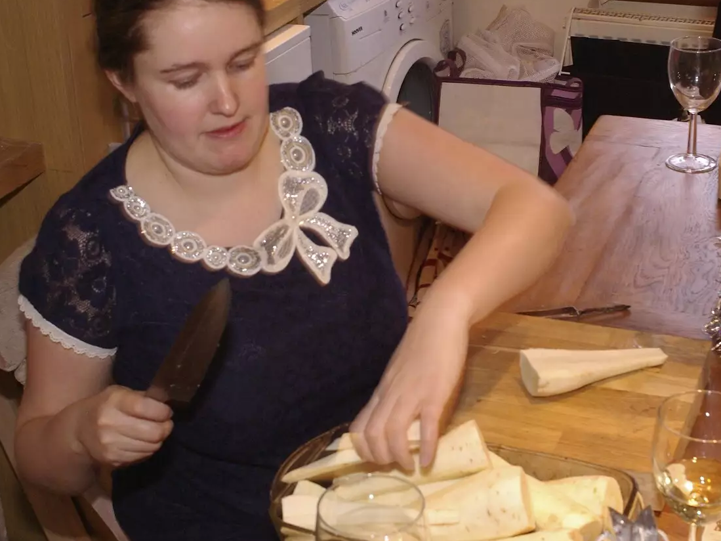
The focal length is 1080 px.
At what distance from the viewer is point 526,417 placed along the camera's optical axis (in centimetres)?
116

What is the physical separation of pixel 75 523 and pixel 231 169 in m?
1.03

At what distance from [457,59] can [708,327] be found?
8.27 feet

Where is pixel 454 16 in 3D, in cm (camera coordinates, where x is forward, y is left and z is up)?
(400, -35, 95)

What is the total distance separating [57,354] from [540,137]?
2236mm

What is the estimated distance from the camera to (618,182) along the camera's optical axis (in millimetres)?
1811

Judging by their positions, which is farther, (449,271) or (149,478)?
(149,478)

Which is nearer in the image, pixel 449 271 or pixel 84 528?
pixel 449 271

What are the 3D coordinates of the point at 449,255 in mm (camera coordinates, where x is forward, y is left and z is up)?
(3106, -258, 43)

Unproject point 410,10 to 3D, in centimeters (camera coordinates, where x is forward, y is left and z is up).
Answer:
(335, -16, 81)

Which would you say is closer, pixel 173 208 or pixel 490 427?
pixel 490 427

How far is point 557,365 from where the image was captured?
1.19 metres

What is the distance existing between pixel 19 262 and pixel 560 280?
2.84 feet

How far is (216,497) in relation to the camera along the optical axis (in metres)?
1.43

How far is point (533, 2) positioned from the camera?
3847 millimetres

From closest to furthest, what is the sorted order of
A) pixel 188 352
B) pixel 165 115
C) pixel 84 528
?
1. pixel 188 352
2. pixel 165 115
3. pixel 84 528

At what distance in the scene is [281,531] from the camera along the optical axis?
3.05 feet

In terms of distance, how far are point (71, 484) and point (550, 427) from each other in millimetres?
616

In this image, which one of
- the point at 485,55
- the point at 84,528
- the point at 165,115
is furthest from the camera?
the point at 485,55

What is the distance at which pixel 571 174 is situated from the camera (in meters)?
1.86

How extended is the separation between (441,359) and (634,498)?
0.26 metres

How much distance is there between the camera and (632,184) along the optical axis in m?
1.81

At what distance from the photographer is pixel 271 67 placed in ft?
7.96
